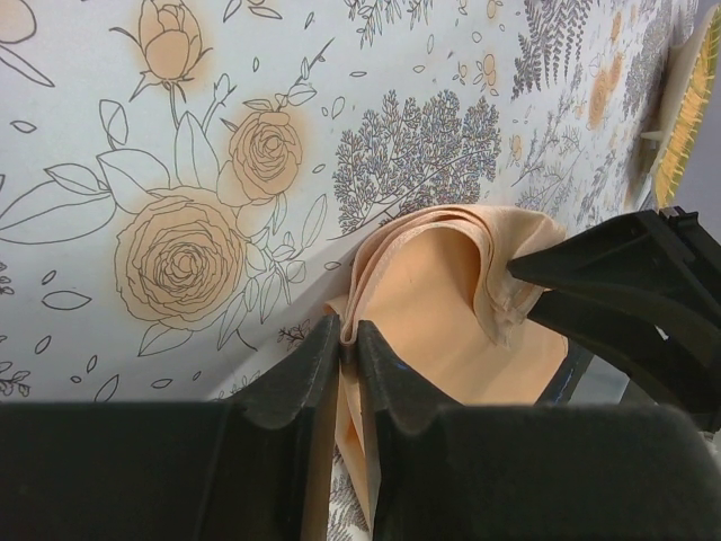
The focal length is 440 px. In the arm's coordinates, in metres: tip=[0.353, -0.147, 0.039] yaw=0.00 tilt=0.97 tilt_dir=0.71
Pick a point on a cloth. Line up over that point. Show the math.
Cloth: at (432, 281)
Spot straight below the gripper: (303, 310)
Offset right in the image ≈ 0.081 m
Offset up in the image ≈ -0.008 m (as if seen from straight overhead; perspective puts the point's pixel above the landing spot)
Image right, in the arm's axes = (cos(yaw), sin(yaw)) = (cos(0.00), sin(0.00)) = (1.000, 0.000)
Image up, in the arm's axes = (-sin(yaw), cos(yaw)) = (0.000, 1.000)
Move = offset right × image right + offset up × image up = 0.081 × (1.000, 0.000) + (-0.008) × (0.000, 1.000) = (0.081, -0.008) m
New position = tip + move = (0.353, -0.147) + (0.081, -0.008) = (0.434, -0.155) m
Distance to move = √(0.081² + (-0.008)²) = 0.081 m
Lined up already (within 0.02 m)? 0.081 ≥ 0.02, so no
